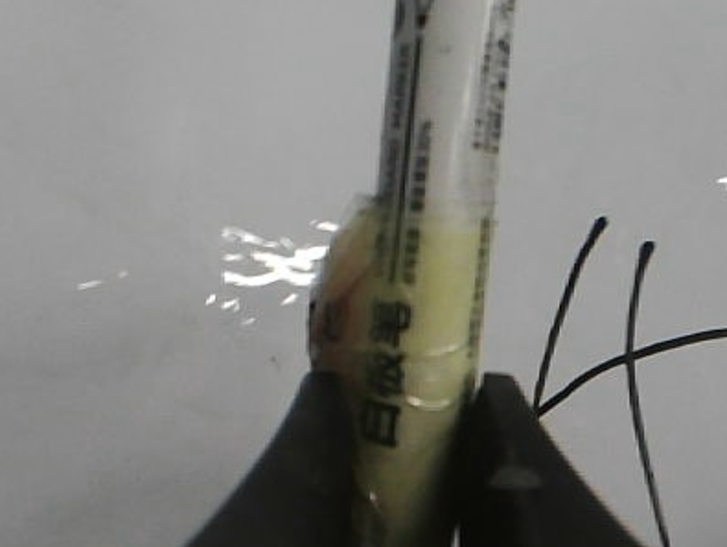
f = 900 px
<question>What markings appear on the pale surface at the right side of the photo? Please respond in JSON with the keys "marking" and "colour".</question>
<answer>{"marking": "hand-drawn lines, some of which cross", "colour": "black"}</answer>
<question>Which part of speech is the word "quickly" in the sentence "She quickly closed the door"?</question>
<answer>An adverb.</answer>
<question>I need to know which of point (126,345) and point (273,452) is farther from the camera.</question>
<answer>Of point (126,345) and point (273,452), the camera is farther from point (126,345).</answer>
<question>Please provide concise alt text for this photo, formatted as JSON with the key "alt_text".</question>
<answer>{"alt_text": "A dark gripper holds a marker with printed lettering above a glossy pale surface bearing black pen strokes."}</answer>
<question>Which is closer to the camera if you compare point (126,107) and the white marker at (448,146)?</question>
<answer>In this photo, of point (126,107) and the white marker at (448,146), the one closer to the camera is the white marker at (448,146).</answer>
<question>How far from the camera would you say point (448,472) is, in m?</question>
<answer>Point (448,472) appears at a camera distance of 0.115 m.</answer>
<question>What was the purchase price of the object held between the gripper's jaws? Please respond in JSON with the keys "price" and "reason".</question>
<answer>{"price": null, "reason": "The purchase price cannot be determined from the photo."}</answer>
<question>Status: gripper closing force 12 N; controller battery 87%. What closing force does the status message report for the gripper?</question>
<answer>The reported gripper closing force is 12 N.</answer>
